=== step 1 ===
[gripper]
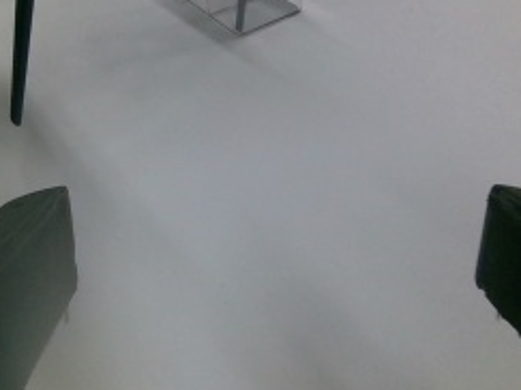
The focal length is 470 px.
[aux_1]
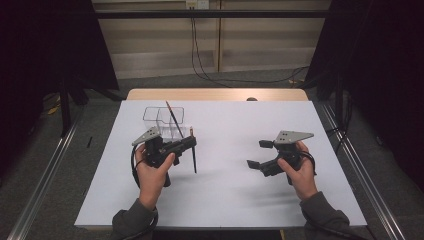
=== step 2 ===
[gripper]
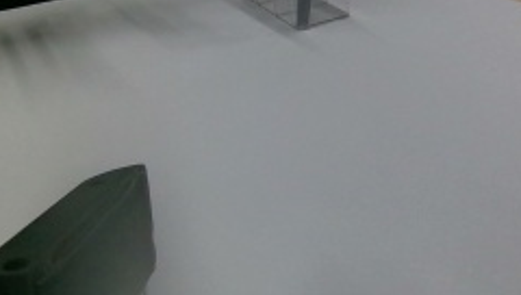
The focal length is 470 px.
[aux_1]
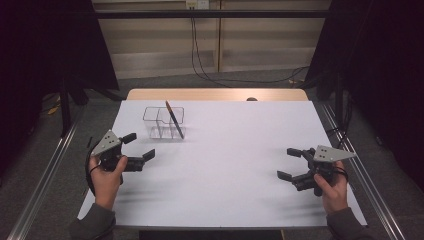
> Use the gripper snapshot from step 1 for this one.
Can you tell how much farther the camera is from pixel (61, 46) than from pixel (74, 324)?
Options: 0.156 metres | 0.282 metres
0.156 metres
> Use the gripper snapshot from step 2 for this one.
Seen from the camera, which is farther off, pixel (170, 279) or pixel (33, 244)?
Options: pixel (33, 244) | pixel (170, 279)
pixel (170, 279)
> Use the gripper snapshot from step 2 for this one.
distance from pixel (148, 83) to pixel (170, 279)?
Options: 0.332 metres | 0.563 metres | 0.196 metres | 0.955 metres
0.196 metres
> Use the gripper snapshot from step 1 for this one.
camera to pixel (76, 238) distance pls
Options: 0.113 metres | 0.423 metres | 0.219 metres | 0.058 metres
0.219 metres
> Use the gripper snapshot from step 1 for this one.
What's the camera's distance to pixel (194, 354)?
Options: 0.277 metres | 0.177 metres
0.177 metres
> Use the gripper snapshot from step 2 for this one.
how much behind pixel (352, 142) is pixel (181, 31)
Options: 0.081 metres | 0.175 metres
0.175 metres
